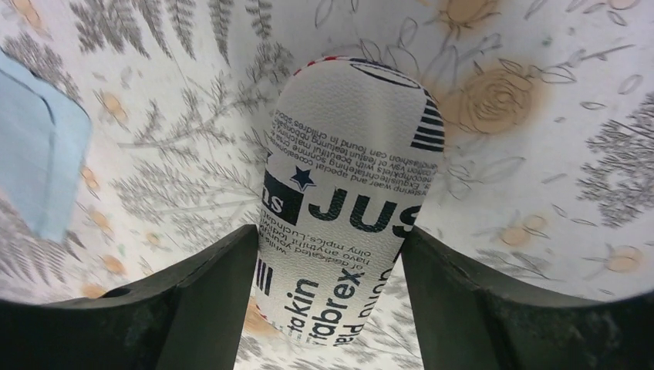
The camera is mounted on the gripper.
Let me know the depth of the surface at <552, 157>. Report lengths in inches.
5.4 in
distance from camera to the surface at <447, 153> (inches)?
5.8 in
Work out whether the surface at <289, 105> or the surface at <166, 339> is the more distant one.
The surface at <289, 105>
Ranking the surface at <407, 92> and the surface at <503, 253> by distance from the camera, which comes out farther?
The surface at <503, 253>
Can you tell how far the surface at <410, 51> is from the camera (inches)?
5.2 in
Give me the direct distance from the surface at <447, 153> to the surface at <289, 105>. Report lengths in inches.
3.0 in
